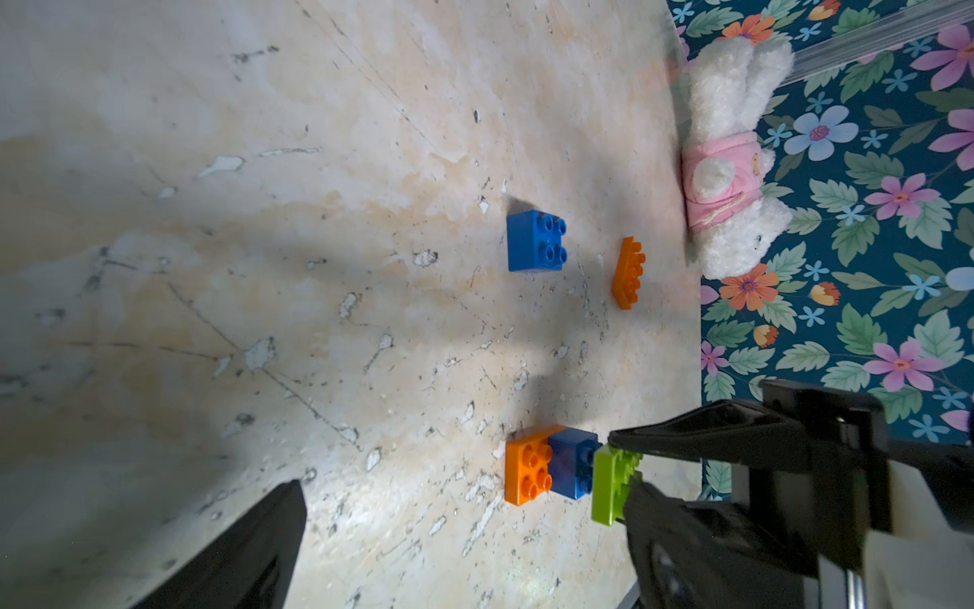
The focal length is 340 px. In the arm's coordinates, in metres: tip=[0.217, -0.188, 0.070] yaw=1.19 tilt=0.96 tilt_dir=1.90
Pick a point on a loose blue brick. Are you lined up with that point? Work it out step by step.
Loose blue brick: pixel (534, 240)
Going straight down, the gripper lands at: (361, 454)
Offset right in the picture ≈ 0.092 m
Offset up in the picture ≈ 0.096 m
Picture right, in the arm's axes = (cos(yaw), sin(yaw)) = (cos(1.19), sin(1.19)) = (0.372, 0.928)
Picture up, in the arm's axes = (-sin(yaw), cos(yaw)) = (-0.928, 0.372)
Move = offset right * picture right + offset up * picture up = 0.092 * (0.372, 0.928) + 0.096 * (-0.928, 0.372) = (-0.055, 0.121) m
New position = tip + move = (0.217, -0.188) + (-0.055, 0.121) = (0.162, -0.067) m
Length of the move = sqrt((-0.055)^2 + 0.121^2) = 0.133 m
Lined up (within 0.02 m)? 0.133 >= 0.02, so no
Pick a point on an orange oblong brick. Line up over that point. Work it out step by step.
Orange oblong brick: pixel (527, 467)
Going straight down, the gripper lands at: (361, 454)
Offset right in the picture ≈ 0.097 m
Offset up in the picture ≈ -0.026 m
Picture right, in the arm's axes = (cos(yaw), sin(yaw)) = (cos(1.19), sin(1.19)) = (0.372, 0.928)
Picture up, in the arm's axes = (-sin(yaw), cos(yaw)) = (-0.928, 0.372)
Move = offset right * picture right + offset up * picture up = 0.097 * (0.372, 0.928) + (-0.026) * (-0.928, 0.372) = (0.060, 0.080) m
New position = tip + move = (0.217, -0.188) + (0.060, 0.080) = (0.277, -0.108) m
Length of the move = sqrt(0.060^2 + 0.080^2) = 0.100 m
Lined up already (within 0.02 m)? 0.100 >= 0.02, so no
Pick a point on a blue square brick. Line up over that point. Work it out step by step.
Blue square brick: pixel (572, 464)
Going straight down, the gripper lands at: (361, 454)
Offset right in the picture ≈ 0.119 m
Offset up in the picture ≈ -0.027 m
Picture right, in the arm's axes = (cos(yaw), sin(yaw)) = (cos(1.19), sin(1.19)) = (0.372, 0.928)
Picture up, in the arm's axes = (-sin(yaw), cos(yaw)) = (-0.928, 0.372)
Move = offset right * picture right + offset up * picture up = 0.119 * (0.372, 0.928) + (-0.027) * (-0.928, 0.372) = (0.069, 0.100) m
New position = tip + move = (0.217, -0.188) + (0.069, 0.100) = (0.286, -0.088) m
Length of the move = sqrt(0.069^2 + 0.100^2) = 0.121 m
Lined up already (within 0.02 m)? 0.121 >= 0.02, so no
